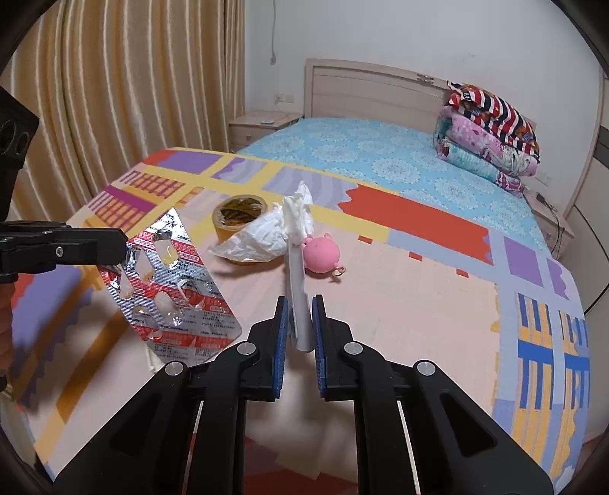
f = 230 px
### Please determine whether the point at (290, 185) is closer to the camera than the point at (202, 336). Reply YES or NO.
NO

### What distance is the point at (425, 240) from the camera at?
roughly 21.3 cm

### What's the distance to the point at (391, 154) from the camera position?
roughly 105.7 cm

### Is the point at (467, 108) less than 60 cm out from the lens? Reply YES or NO.
NO

### Where along the depth axis is the point at (282, 69), counting from the camera?
roughly 153.1 cm

### Guess how far the point at (296, 126) is from the lens.
roughly 139.9 cm

### How far from the point at (296, 126) is the point at (391, 154)?
roughly 68.3 cm

